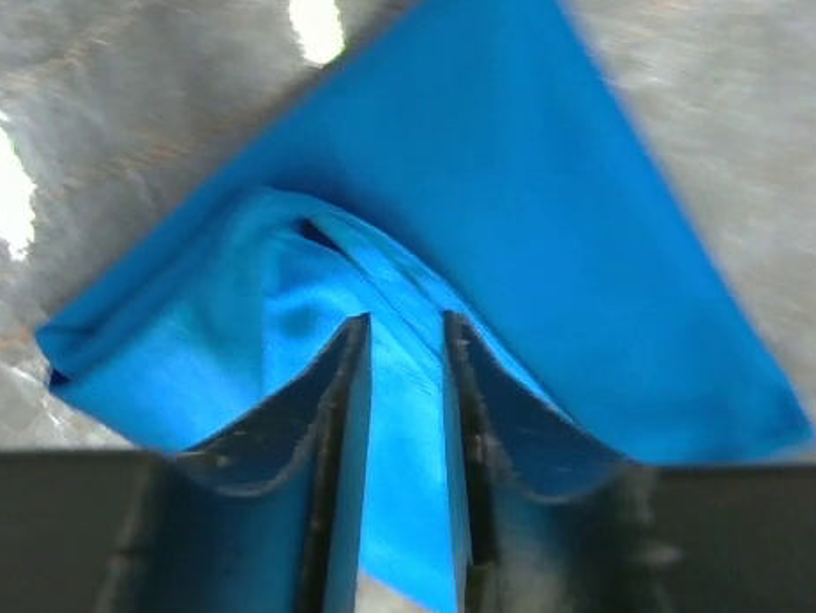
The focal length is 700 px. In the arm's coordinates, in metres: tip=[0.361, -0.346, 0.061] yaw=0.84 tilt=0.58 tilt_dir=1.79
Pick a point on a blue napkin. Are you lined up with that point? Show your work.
Blue napkin: at (463, 168)
Spot straight below the gripper: (352, 255)
Gap right in the picture ≈ 0.035 m
Gap up in the picture ≈ 0.018 m
Picture right, in the arm's axes = (cos(yaw), sin(yaw)) = (cos(0.84), sin(0.84)) = (0.667, 0.745)
Picture up, in the arm's axes = (-sin(yaw), cos(yaw)) = (-0.745, 0.667)
Move = gap right × picture right + gap up × picture up = 0.035 × (0.667, 0.745) + 0.018 × (-0.745, 0.667) = (0.010, 0.038) m
Target = tip + move = (0.361, -0.346) + (0.010, 0.038) = (0.371, -0.308) m
Length of the move = √(0.010² + 0.038²) = 0.039 m
Lined up (within 0.02 m)? 0.039 ≥ 0.02, so no
